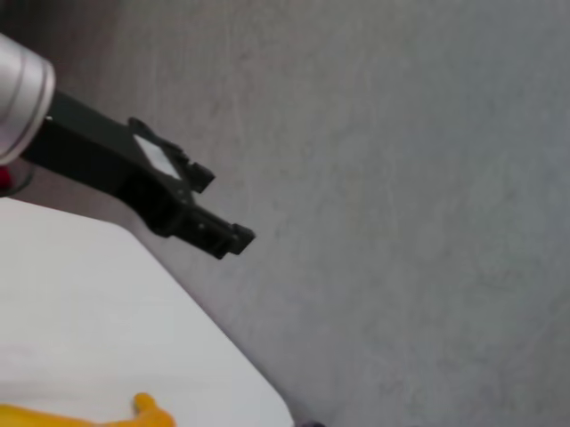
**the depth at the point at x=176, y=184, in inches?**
11.9 in

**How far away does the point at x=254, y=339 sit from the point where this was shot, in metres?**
0.709 m

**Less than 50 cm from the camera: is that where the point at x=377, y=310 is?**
Nope

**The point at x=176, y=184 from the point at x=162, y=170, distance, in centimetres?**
1.1 cm

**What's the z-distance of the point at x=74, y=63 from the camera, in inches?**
40.8 in

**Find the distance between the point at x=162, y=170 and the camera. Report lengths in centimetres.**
30.3 cm

